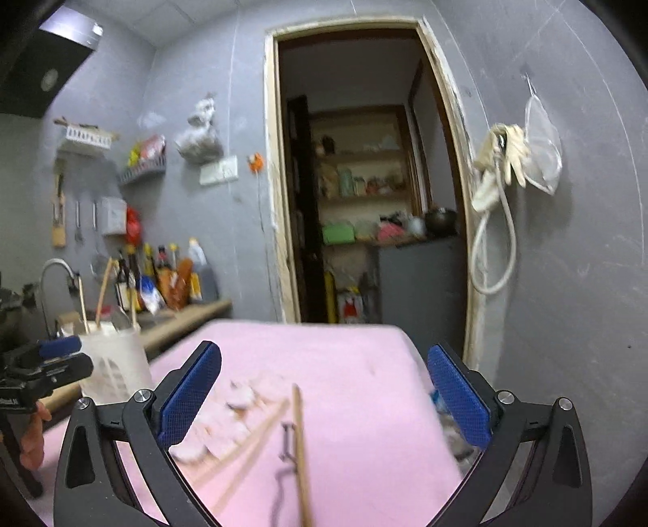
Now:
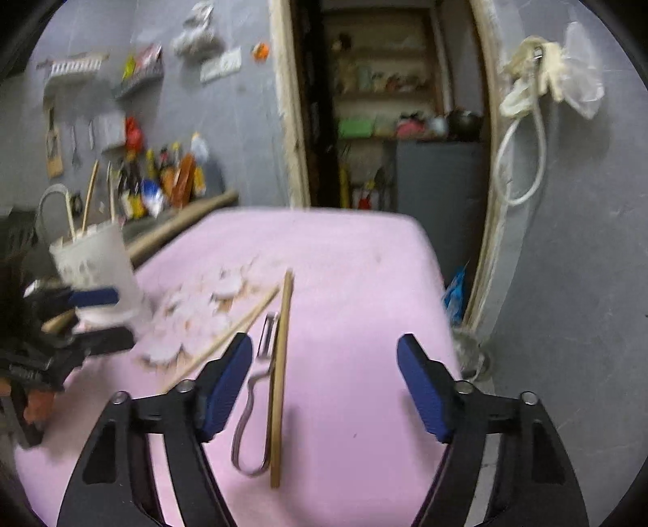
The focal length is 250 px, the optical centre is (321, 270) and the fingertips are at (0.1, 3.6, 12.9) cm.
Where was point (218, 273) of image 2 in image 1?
[229, 384]
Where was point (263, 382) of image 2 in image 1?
[290, 478]
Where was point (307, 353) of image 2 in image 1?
[325, 455]
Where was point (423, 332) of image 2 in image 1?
[422, 431]
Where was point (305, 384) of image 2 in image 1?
[328, 483]
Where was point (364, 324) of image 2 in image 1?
[371, 429]
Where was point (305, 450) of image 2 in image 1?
out of view
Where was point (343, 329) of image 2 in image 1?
[353, 434]
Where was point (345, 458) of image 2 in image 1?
out of view
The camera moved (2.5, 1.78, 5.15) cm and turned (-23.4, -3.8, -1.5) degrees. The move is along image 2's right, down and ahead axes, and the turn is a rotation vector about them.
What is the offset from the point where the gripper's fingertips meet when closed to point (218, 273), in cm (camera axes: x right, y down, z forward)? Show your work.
In image 1: (229, 384)
Lens distortion: too large to triangulate
Depth ≈ 32.3 cm
Right of the camera ≈ -14.2 cm
Down from the camera ≈ 0.4 cm
Offset = (right, down, depth) - fingertips = (-14.2, 0.4, 32.3) - (0.1, 3.6, 12.9) = (-14.3, -3.2, 19.4) cm
Between the fingers? no
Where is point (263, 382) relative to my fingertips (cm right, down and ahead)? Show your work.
In image 1: (290, 478)
Lens distortion: too large to triangulate
Depth ≈ 17.3 cm
Right of the camera ≈ -4.4 cm
Down from the camera ≈ 8.5 cm
Offset = (right, down, depth) - fingertips = (-4.4, 8.5, 17.3) - (0.1, 3.6, 12.9) = (-4.5, 4.9, 4.4) cm
Between the fingers? no
